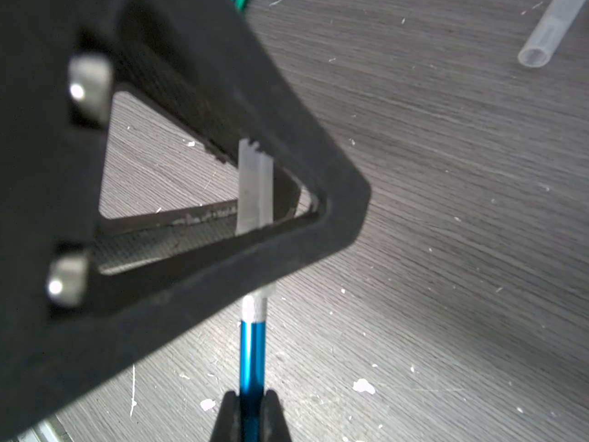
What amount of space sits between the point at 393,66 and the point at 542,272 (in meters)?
0.13

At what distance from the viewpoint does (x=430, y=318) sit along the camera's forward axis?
0.559 ft

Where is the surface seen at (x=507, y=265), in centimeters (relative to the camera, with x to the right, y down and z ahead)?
(10.1, 2.1, 16.4)

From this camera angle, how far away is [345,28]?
20.4 centimetres

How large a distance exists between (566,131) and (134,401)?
0.31 meters

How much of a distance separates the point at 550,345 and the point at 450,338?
3.9cm

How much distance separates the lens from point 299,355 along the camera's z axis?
18.8cm

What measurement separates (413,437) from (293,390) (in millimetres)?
66

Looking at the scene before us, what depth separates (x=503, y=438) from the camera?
0.15 m

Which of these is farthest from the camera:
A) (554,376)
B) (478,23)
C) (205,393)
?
(205,393)

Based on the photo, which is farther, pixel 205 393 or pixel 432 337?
pixel 205 393

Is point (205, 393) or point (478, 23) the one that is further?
point (205, 393)

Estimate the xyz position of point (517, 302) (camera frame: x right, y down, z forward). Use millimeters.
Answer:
(104, 37, 161)

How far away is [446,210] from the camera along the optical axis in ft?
0.57

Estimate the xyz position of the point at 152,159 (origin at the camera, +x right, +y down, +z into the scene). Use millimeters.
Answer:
(-120, -48, 244)

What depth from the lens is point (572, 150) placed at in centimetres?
16.2

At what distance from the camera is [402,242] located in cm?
17.9

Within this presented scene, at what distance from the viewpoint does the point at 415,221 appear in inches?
7.02

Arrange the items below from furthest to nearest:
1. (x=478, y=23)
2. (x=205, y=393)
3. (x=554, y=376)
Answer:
1. (x=205, y=393)
2. (x=478, y=23)
3. (x=554, y=376)

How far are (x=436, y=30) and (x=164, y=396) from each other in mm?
284

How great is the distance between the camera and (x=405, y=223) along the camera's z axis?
0.18 meters

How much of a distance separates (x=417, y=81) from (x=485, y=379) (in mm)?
149

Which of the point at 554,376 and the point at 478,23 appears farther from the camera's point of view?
the point at 478,23
